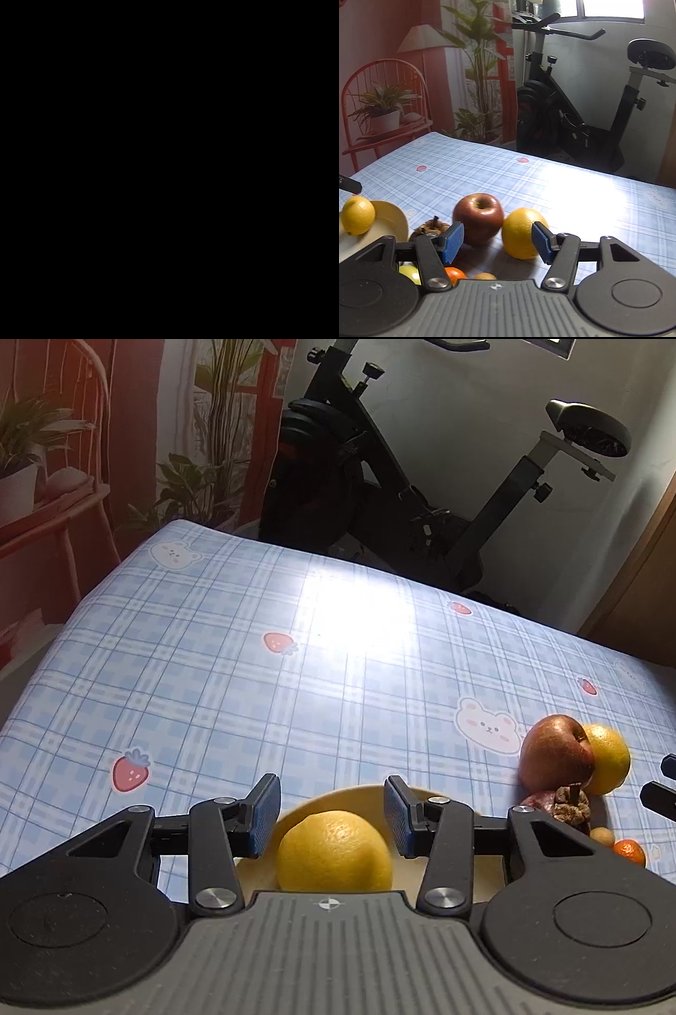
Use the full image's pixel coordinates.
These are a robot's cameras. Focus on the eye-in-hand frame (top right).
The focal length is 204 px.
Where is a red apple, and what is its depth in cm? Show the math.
Location: (478, 213)
Endpoints: (466, 195), (491, 239)
Size in pixels = √((491 − 466)² + (239 − 195)²) = 51 px
Real size ≈ 5.6 cm
Depth = focal length × real size / size in pixels = 204 × 5.6 / 51 = 22.4 cm
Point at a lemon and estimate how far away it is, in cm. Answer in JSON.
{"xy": [357, 215], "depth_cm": 23.2}
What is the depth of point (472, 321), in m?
0.04
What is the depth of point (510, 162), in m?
0.41
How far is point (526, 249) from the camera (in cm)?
19.9
